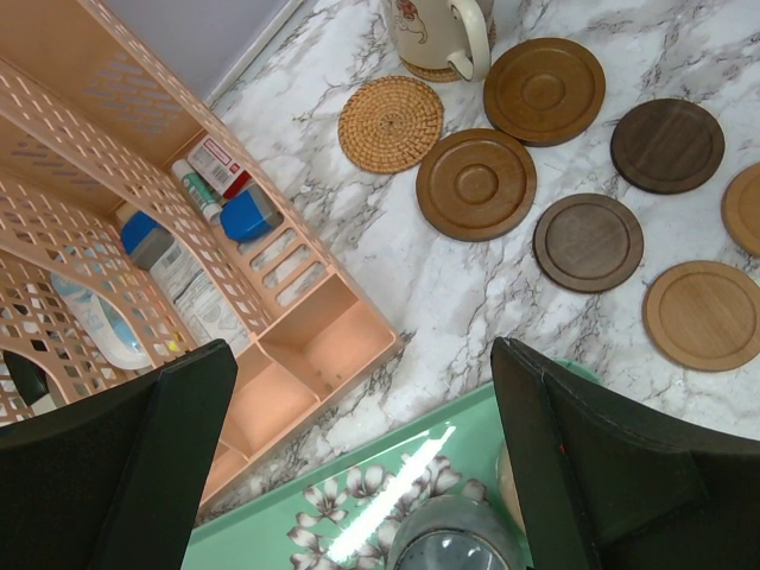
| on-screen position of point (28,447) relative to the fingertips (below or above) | Below |
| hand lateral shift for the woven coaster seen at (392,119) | Right 18 mm |
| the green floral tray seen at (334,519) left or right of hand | Left |
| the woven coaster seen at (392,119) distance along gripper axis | 349 mm |
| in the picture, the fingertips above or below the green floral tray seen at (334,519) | Above |
